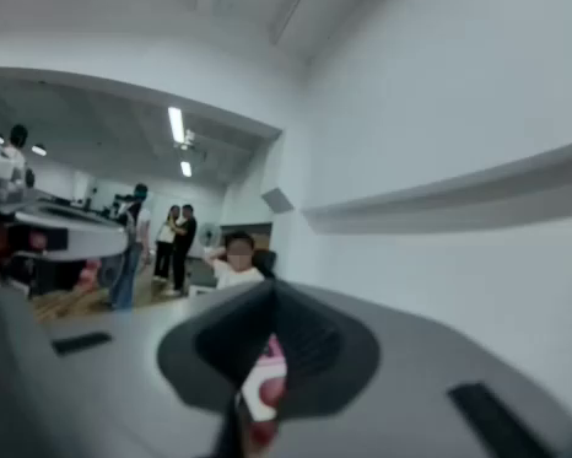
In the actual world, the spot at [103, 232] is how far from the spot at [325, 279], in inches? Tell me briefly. Taking depth into account, the spot at [103, 232] and the spot at [325, 279] are 47.2 inches apart.
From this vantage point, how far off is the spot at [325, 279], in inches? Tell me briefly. The spot at [325, 279] lies at roughly 47.2 inches from the camera.
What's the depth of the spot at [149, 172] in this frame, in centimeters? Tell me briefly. In camera coordinates, the spot at [149, 172] has a depth of 577.0 centimeters.
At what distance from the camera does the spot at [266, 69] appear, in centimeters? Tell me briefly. From the viewpoint of this photo, the spot at [266, 69] is 128.9 centimeters away.
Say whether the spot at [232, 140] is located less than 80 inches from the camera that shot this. No
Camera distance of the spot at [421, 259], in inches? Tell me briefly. Looking through the camera, the spot at [421, 259] is about 26.1 inches away.
